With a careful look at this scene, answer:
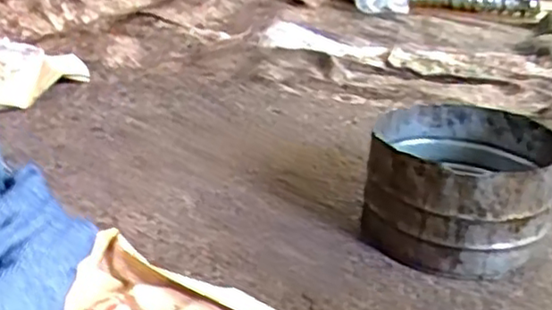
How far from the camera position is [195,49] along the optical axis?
2.676m

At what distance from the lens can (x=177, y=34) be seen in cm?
275.8

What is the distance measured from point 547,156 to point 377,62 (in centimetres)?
133.5

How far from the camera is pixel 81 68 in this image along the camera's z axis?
4.919ft

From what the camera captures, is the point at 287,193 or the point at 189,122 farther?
the point at 189,122

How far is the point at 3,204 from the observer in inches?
9.09

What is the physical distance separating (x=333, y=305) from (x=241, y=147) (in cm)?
48.9

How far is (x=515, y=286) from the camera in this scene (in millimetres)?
839

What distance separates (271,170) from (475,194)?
0.405 metres

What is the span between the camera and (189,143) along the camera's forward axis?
1.246m

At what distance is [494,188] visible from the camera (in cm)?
79.1

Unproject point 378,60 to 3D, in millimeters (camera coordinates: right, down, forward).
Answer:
(341, -316, 2244)

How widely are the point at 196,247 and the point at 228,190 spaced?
174 mm

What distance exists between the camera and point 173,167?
114.2 cm

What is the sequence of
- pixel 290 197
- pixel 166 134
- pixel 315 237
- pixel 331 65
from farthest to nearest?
pixel 331 65, pixel 166 134, pixel 290 197, pixel 315 237

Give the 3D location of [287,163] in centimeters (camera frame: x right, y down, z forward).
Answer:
(1.9, 1.5, 114.3)

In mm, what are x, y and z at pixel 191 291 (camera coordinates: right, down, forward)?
(-88, 142, 697)

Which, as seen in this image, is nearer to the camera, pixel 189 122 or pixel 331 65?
pixel 189 122

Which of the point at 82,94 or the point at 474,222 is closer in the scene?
the point at 474,222

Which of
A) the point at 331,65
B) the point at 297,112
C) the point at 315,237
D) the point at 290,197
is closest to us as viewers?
the point at 315,237

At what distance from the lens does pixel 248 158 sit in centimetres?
117.2

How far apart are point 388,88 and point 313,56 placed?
0.406 m

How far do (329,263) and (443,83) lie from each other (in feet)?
4.505
